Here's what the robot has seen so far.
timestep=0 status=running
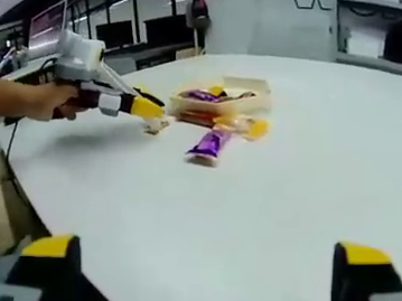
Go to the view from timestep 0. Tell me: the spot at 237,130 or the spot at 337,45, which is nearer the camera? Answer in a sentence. Between the spot at 237,130 and the spot at 337,45, the one that comes first in depth is the spot at 237,130.
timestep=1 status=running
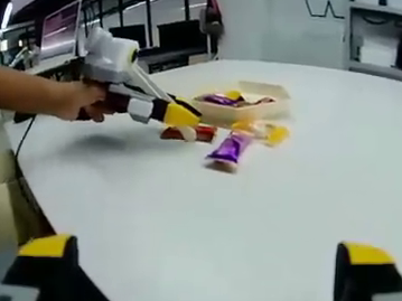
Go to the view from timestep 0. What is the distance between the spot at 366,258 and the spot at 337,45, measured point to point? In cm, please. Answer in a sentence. The spot at 366,258 and the spot at 337,45 are 238 centimetres apart.
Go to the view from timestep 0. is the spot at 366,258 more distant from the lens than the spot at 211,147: No.
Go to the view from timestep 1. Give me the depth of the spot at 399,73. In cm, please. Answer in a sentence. Relative to the camera, the spot at 399,73 sits at a depth of 142 centimetres.
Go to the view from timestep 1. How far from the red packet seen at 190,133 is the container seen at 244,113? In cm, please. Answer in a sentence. Measured in 3D, the distance from the container seen at 244,113 to the red packet seen at 190,133 is 9 centimetres.
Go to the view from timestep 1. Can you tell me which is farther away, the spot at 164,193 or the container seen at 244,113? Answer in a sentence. Of the spot at 164,193 and the container seen at 244,113, the more remote from the camera is the container seen at 244,113.
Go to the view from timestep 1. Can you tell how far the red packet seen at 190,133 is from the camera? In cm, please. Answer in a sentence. Relative to the camera, the red packet seen at 190,133 sits at a depth of 33 centimetres.
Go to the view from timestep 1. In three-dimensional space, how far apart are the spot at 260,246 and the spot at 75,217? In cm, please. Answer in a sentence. The straight-line distance between the spot at 260,246 and the spot at 75,217 is 17 centimetres.
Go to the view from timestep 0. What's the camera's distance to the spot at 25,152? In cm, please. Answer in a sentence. By my estimate, the spot at 25,152 is 34 centimetres from the camera.
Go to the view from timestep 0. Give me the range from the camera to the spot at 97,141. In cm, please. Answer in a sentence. The camera is separated from the spot at 97,141 by 36 centimetres.
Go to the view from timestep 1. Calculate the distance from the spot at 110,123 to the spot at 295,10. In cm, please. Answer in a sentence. Taking depth into account, the spot at 110,123 and the spot at 295,10 are 260 centimetres apart.
